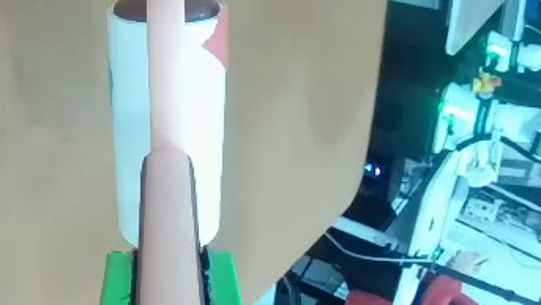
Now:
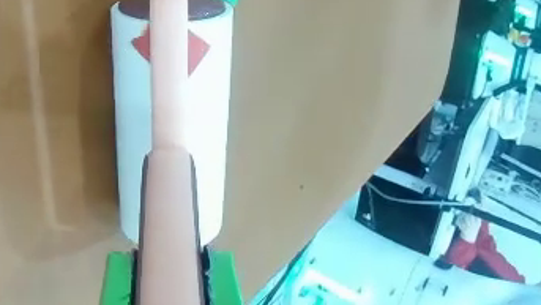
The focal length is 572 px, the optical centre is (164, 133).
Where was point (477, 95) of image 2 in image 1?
[438, 149]
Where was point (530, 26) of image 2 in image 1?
[503, 67]
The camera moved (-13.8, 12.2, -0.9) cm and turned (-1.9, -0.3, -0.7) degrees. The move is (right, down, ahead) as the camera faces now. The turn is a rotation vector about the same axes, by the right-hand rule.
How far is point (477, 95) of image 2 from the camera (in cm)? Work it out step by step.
Match in image 1: (438, 149)
Lens distortion: too large to triangulate
Depth: about 158.9 cm
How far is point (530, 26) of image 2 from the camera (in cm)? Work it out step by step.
Match in image 1: (503, 67)
Lens distortion: too large to triangulate
Depth: about 205.1 cm
